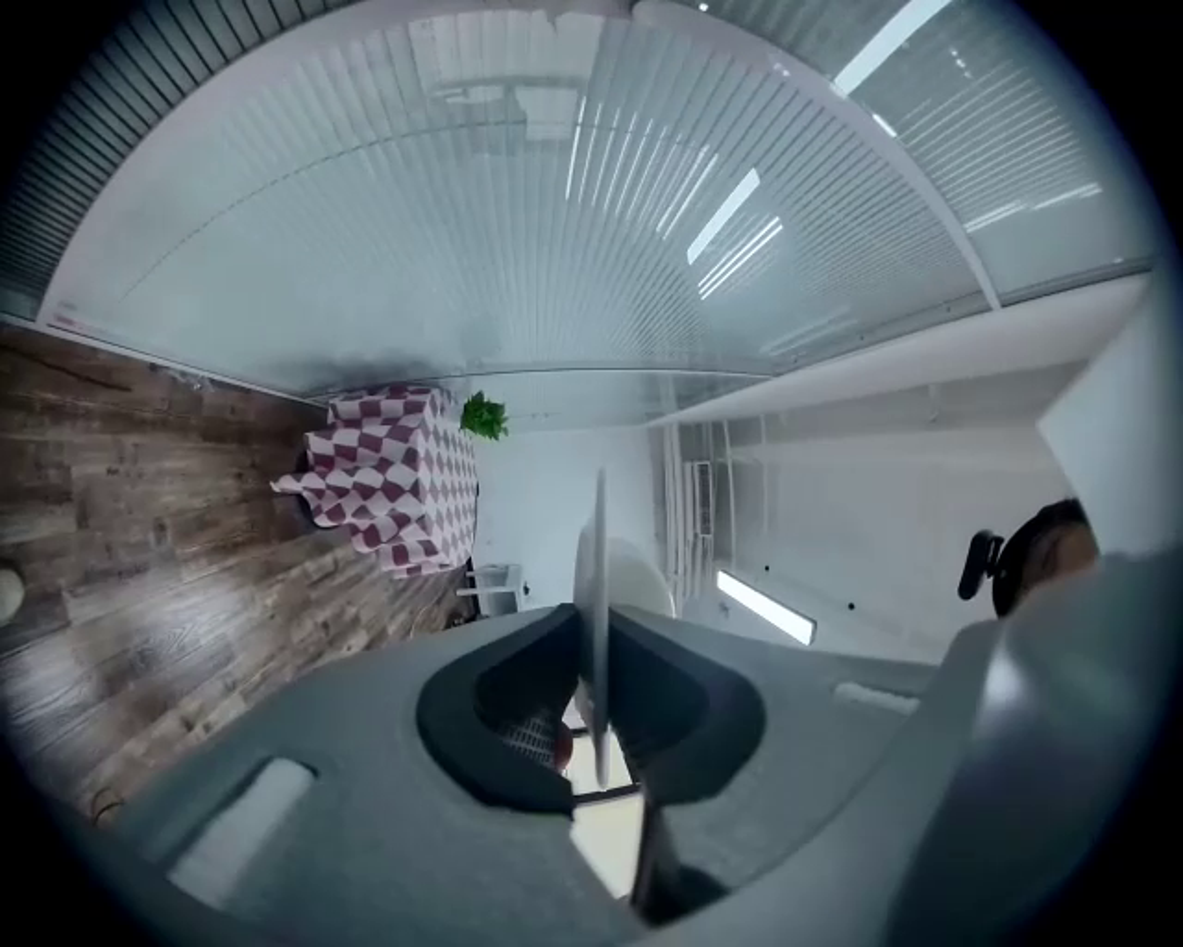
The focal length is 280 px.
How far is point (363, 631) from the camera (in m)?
1.181
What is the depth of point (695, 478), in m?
3.223
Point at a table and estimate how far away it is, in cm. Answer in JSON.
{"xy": [383, 472], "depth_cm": 78.3}
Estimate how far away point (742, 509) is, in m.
3.132
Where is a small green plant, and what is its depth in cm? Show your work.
Position in the image: (485, 417)
Opposite edges: (461, 415), (507, 415)
Apparent span = 507 - 461 = 46 px
Real span ~ 18.5 cm
Depth = focal length * real span / apparent span = 280 * 18.5 / 46 = 112.6 cm
